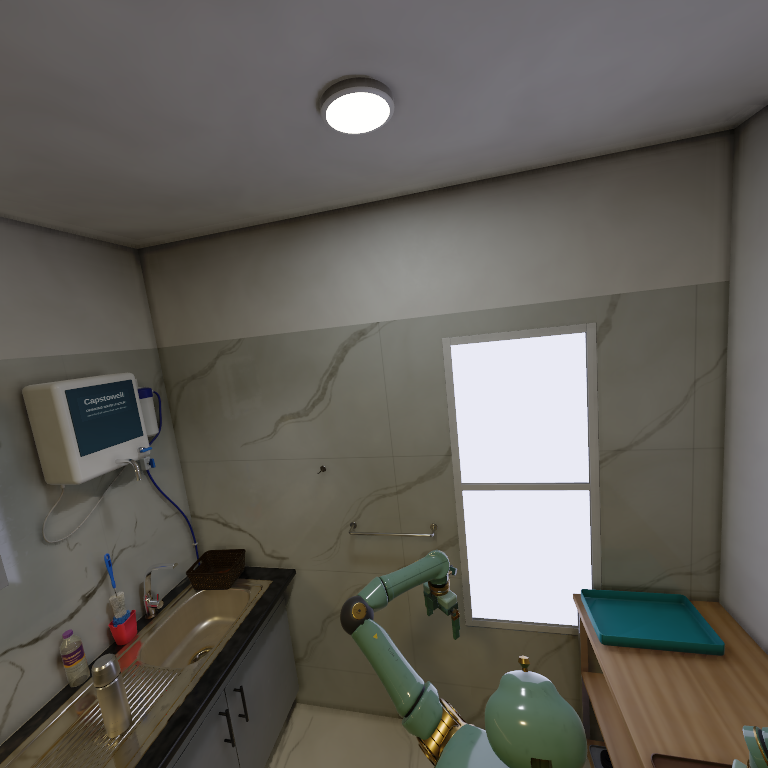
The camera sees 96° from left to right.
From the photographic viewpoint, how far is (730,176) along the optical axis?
1.194 meters

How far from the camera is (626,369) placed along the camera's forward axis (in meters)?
1.359

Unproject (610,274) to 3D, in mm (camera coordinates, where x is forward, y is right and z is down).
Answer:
(1319, 861, -416)

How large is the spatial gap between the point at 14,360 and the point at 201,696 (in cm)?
136.2

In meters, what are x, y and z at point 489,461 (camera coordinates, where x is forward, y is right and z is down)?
(1.555, 0.473, 0.347)

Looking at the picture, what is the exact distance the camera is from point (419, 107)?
0.880 meters

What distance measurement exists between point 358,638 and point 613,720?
49.34 inches

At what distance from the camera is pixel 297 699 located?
200.0 centimetres

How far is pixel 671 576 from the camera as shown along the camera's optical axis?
144.7 centimetres

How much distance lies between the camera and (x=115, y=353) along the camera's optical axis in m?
1.599

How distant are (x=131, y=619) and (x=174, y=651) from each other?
27.9cm

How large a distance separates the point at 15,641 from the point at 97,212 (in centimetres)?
153.0

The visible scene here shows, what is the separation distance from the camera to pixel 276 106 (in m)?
0.819

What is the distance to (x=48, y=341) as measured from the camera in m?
1.344

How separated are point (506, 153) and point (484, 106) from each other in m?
0.312

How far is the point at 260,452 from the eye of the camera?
1785mm

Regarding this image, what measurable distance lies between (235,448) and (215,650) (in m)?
0.852

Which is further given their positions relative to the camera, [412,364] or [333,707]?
[333,707]

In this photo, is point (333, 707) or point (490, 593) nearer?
point (490, 593)

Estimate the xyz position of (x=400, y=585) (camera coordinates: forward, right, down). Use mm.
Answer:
(1005, 48, 584)

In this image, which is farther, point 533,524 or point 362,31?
point 533,524

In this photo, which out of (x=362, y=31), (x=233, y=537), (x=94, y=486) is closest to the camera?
(x=362, y=31)

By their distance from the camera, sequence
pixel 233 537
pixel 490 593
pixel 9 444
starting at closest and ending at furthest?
1. pixel 9 444
2. pixel 490 593
3. pixel 233 537
